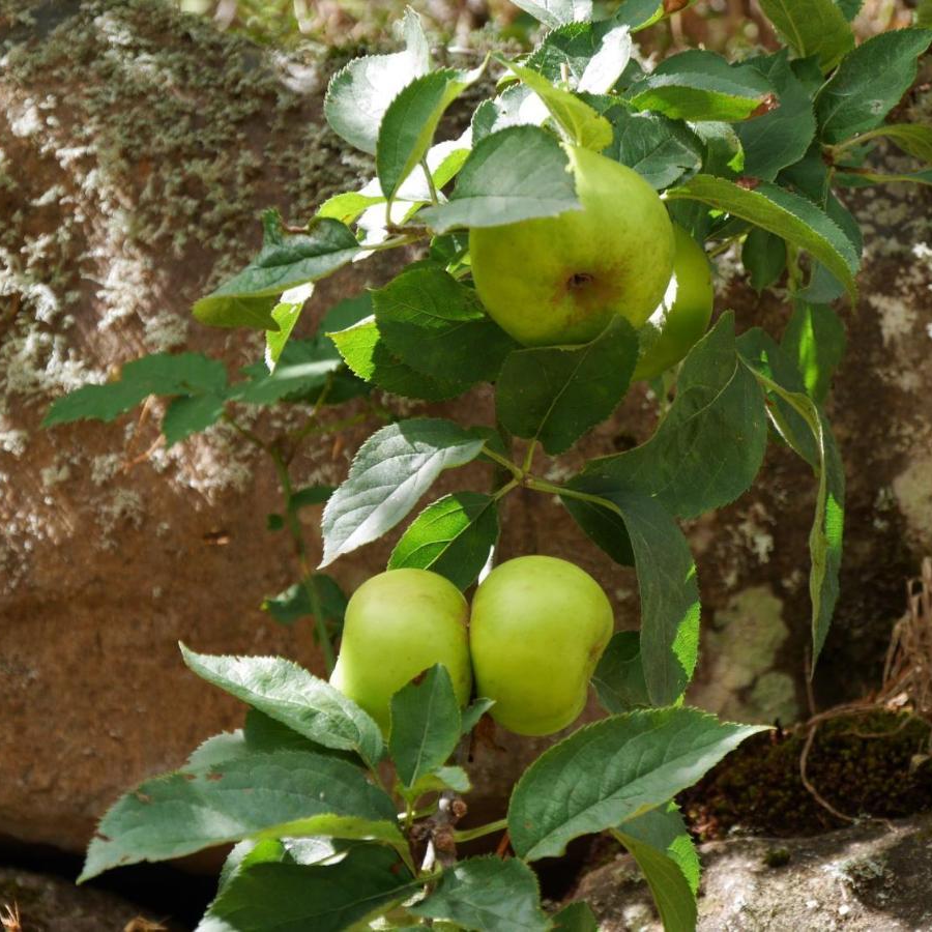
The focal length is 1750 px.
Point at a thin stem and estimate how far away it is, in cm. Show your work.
Position in the image: (566, 493)
Endpoints: (523, 481), (616, 506)
Apparent size = √((616 − 523)² + (506 − 481)²) = 96 px
True size ≈ 3.4 cm
Distance from the camera = focal length × true size ÷ apparent size = 1750 × 3.4 ÷ 96 = 62.0 cm
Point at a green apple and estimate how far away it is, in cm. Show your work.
Position in the image: (577, 260)
Endpoints: (490, 314), (664, 205)
Apparent size = √((664 − 490)² + (314 − 205)²) = 205 px
True size ≈ 6.5 cm
Distance from the camera = focal length × true size ÷ apparent size = 1750 × 6.5 ÷ 205 = 55.5 cm
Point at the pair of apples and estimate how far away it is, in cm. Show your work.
Position in the image: (496, 645)
Endpoints: (342, 643), (610, 636)
Apparent size = √((610 − 342)² + (643 − 636)²) = 268 px
True size ≈ 8.8 cm
Distance from the camera = focal length × true size ÷ apparent size = 1750 × 8.8 ÷ 268 = 57.5 cm
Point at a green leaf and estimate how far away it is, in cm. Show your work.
Position in the image: (823, 493)
Endpoints: (759, 333), (814, 669)
Apparent size = √((814 − 759)² + (669 − 333)²) = 340 px
True size ≈ 12.9 cm
Distance from the camera = focal length × true size ÷ apparent size = 1750 × 12.9 ÷ 340 = 66.4 cm
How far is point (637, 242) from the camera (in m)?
0.55
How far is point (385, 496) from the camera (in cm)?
59.1
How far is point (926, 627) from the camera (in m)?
0.86
